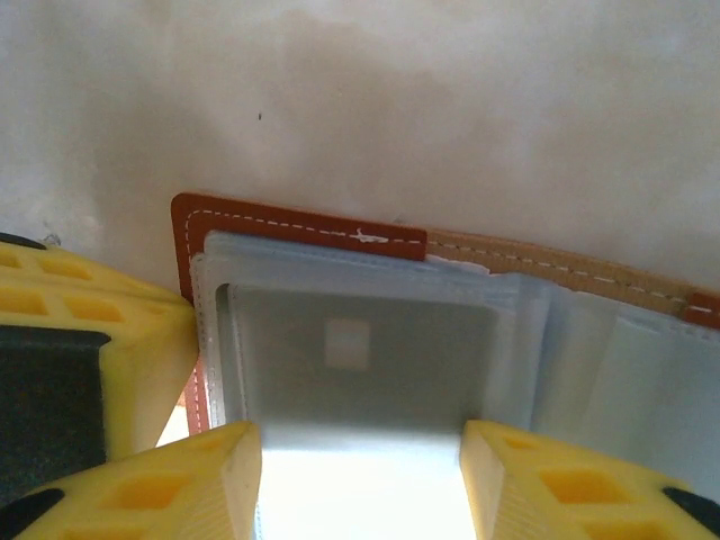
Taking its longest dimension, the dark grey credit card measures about 5.8 cm.
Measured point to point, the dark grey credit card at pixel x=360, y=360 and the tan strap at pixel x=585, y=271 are 4.7 cm apart.
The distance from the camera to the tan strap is 7.8 cm.
